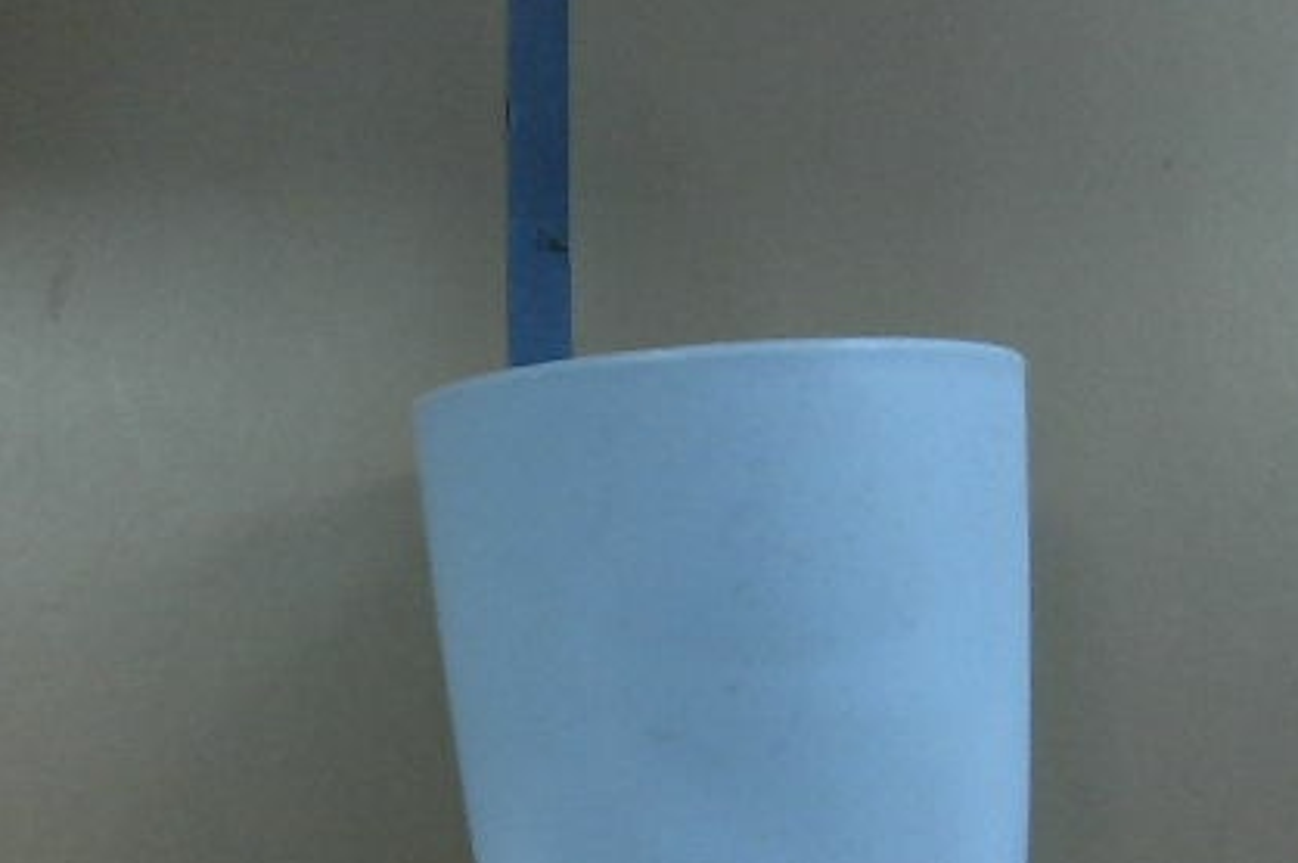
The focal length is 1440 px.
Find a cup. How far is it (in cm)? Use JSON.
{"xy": [731, 569], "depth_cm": 15.5}
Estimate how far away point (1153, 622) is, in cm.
23.7
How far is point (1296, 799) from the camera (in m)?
0.237
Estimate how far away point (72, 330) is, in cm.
22.2
